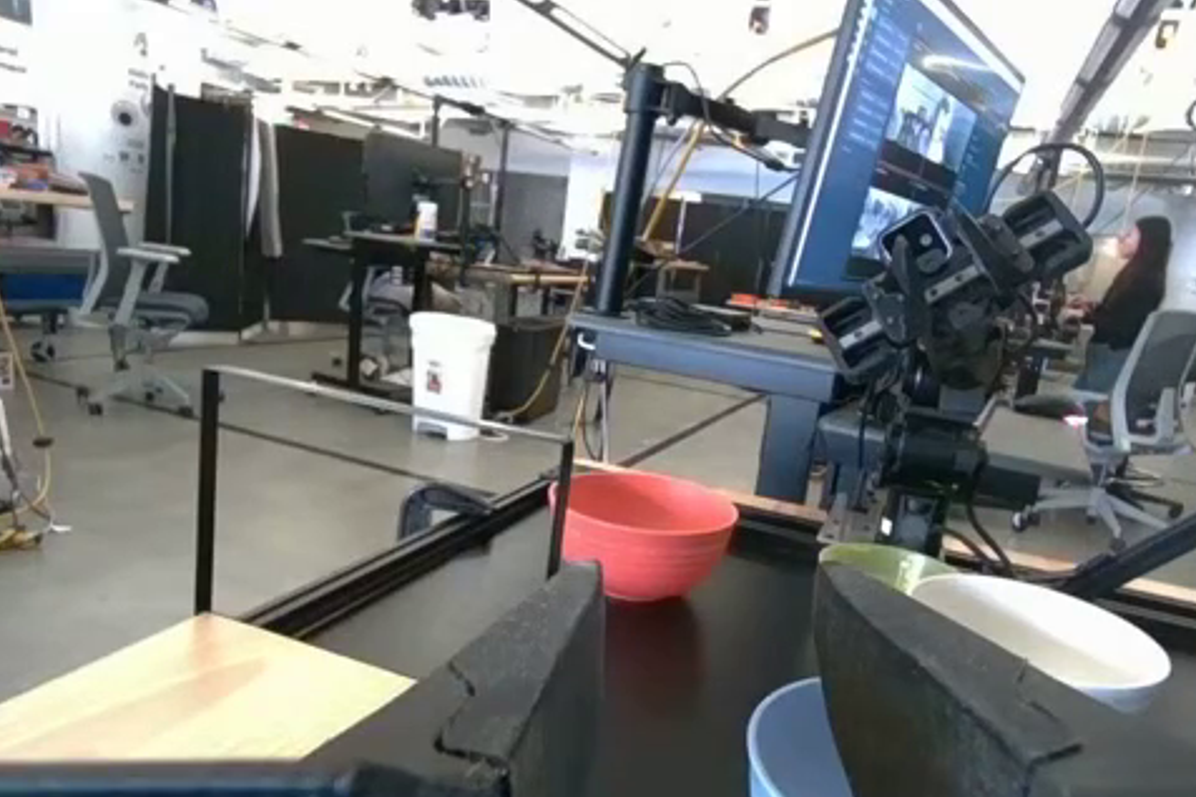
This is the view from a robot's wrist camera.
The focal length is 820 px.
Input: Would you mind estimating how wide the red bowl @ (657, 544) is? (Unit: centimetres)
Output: 11.9 centimetres
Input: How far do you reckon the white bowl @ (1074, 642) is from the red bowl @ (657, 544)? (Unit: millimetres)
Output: 284 millimetres
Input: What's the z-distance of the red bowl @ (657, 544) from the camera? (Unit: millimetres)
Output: 582 millimetres
